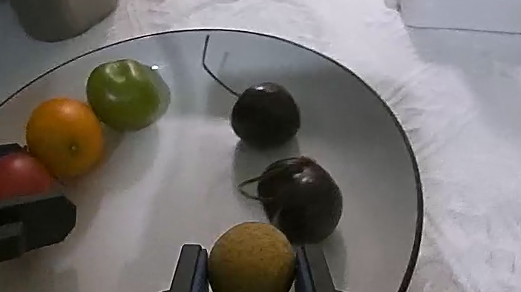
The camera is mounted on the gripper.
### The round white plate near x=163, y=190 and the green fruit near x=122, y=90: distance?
1.7 inches

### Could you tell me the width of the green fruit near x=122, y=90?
1.2 inches

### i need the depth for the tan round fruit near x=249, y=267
4.4 inches

